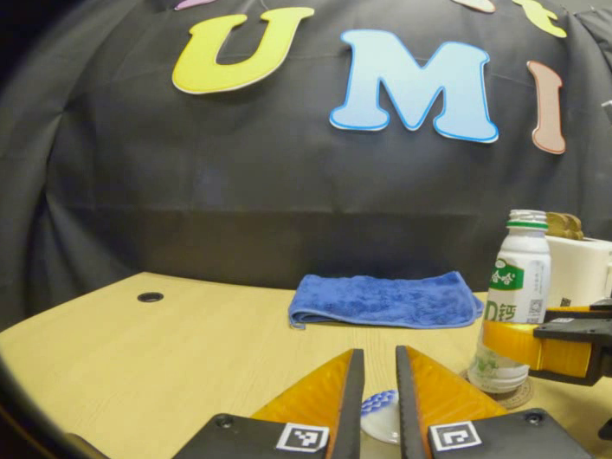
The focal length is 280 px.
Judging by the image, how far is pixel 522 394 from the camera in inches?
6.76

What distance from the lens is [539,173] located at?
1.594ft

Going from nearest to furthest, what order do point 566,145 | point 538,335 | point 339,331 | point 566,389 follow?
1. point 538,335
2. point 566,389
3. point 339,331
4. point 566,145

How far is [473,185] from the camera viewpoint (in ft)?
1.708

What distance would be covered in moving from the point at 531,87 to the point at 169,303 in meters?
1.067

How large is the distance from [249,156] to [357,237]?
1.018 ft

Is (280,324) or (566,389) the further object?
(280,324)

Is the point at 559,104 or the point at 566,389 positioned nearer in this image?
the point at 566,389

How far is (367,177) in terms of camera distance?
0.555 meters

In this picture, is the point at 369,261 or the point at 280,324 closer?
the point at 280,324

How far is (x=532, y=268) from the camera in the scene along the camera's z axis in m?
0.156

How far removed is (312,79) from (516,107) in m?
0.515

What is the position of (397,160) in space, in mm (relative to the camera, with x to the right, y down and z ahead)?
(190, -168, 542)

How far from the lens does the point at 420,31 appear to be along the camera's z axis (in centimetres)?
49.2

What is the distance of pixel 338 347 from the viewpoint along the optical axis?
0.366 m

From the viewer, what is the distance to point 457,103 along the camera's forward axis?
0.498m

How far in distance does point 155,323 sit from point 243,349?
0.601 feet

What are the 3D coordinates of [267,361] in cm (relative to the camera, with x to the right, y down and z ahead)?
(-6.0, 19.6, 32.6)

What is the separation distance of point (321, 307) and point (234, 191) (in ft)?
1.099

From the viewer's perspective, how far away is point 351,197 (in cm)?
56.4

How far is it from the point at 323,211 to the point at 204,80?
47.2 cm

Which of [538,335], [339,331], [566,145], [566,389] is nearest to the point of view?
[538,335]

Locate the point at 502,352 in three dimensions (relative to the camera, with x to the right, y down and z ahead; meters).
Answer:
(0.150, 0.116, 0.158)
